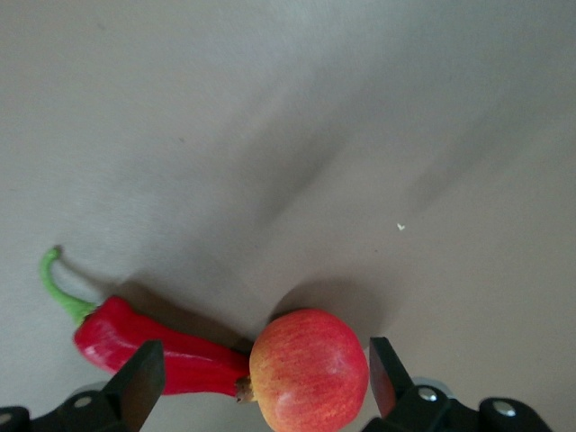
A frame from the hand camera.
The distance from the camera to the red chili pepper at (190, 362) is 233 mm.
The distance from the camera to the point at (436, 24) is 196 mm.
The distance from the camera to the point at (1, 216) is 217 mm.
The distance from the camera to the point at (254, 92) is 201 mm.
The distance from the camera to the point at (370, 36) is 196 mm.
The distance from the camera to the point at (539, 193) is 235 mm.
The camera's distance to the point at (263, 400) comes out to 213 mm.
